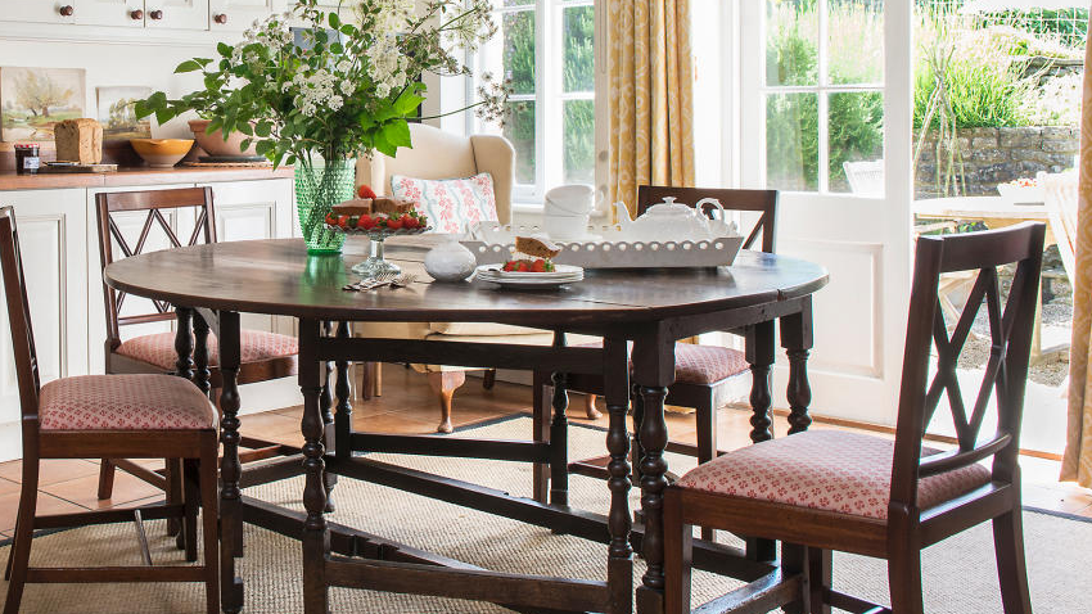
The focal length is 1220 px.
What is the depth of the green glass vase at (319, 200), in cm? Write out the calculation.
Opposite edges: (324, 160), (324, 254)
Physical size ≈ 22.3 cm
Apparent size = 254 - 160 = 94 px
Depth = focal length · physical size / apparent size = 1220 · 22.3 / 94 = 289.4 cm
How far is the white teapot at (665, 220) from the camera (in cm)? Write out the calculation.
Opposite edges: (617, 220), (723, 220)
Physical size ≈ 22.6 cm
Apparent size = 723 - 617 = 106 px
Depth = focal length · physical size / apparent size = 1220 · 22.6 / 106 = 260.1 cm
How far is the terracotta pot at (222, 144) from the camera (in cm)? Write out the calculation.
Opposite edges: (190, 131), (256, 153)
Physical size ≈ 27.9 cm
Apparent size = √((256 - 190)² + (153 - 131)²) = 70 px
Depth = focal length · physical size / apparent size = 1220 · 27.9 / 70 = 486.3 cm
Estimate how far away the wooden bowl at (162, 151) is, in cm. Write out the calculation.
Opposite edges: (130, 143), (193, 144)
Physical size ≈ 24.2 cm
Apparent size = √((193 - 130)² + (144 - 143)²) = 63 px
Depth = focal length · physical size / apparent size = 1220 · 24.2 / 63 = 468.6 cm
